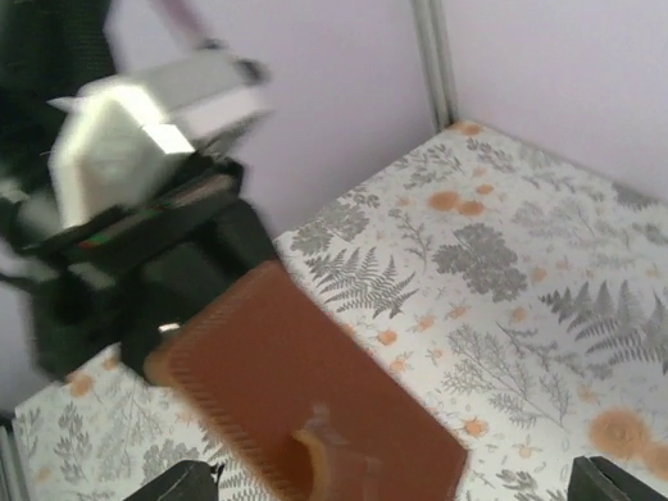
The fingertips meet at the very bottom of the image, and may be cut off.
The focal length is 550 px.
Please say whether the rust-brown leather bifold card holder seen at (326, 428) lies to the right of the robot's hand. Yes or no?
no

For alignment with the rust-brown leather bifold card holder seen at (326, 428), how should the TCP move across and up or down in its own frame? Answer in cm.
left by 2.2, down by 3.7

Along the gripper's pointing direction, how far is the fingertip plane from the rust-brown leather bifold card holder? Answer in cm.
6.1

